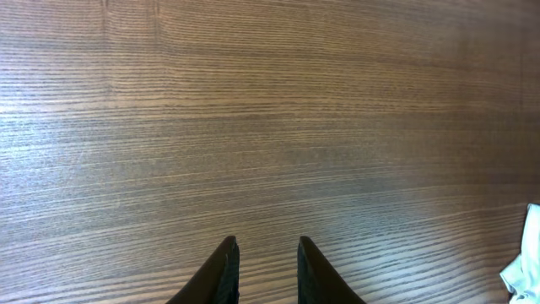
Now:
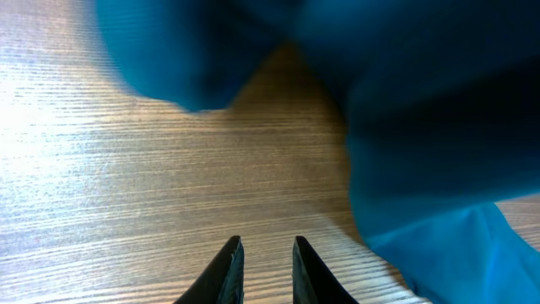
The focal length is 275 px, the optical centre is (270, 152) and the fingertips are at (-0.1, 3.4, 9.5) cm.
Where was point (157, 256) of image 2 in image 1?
[139, 247]
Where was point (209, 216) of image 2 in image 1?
[193, 205]
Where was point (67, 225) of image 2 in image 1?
[42, 217]
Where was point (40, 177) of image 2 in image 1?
[9, 169]
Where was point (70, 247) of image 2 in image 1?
[46, 241]
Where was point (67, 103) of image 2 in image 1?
[36, 90]
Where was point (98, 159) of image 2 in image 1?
[73, 148]
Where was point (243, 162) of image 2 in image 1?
[226, 149]
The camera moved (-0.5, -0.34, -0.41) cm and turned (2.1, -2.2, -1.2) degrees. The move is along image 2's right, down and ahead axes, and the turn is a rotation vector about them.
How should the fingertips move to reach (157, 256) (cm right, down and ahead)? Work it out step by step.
Same point in image 1: (139, 247)
Lens distortion: small
With the camera's turn undone = (139, 247) rotated by (-2.1, 2.2, 1.2) degrees = (148, 254)
Disparity in x = 148 - 157 = -9 px, too small to triangulate
Estimated depth: about 21.6 cm
Right of the camera = (x - centre x) * depth / focal length = (157 - 270) * 21.6 / 275 = -8.9 cm
Down from the camera = (y - centre y) * depth / focal length = (256 - 152) * 21.6 / 275 = 8.2 cm
Offset = (right, down, depth) - fingertips = (-8.9, 8.2, 21.6) - (-0.1, 3.4, 9.5) = (-8.8, 4.8, 12.1) cm
Would closing now pinch that exact spot? no
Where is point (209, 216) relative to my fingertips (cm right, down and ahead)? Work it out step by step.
Same point in image 1: (193, 205)
Lens distortion: small
With the camera's turn undone = (193, 205) rotated by (-2.1, 2.2, 1.2) degrees = (203, 213)
Disparity in x = 203 - 209 = -6 px, too small to triangulate
Estimated depth: about 22.8 cm
Right of the camera = (x - centre x) * depth / focal length = (209 - 270) * 22.8 / 275 = -5.1 cm
Down from the camera = (y - centre y) * depth / focal length = (216 - 152) * 22.8 / 275 = 5.3 cm
Offset = (right, down, depth) - fingertips = (-5.1, 5.3, 22.8) - (-0.1, 3.4, 9.5) = (-5.0, 1.9, 13.3) cm
Would closing now pinch that exact spot? no
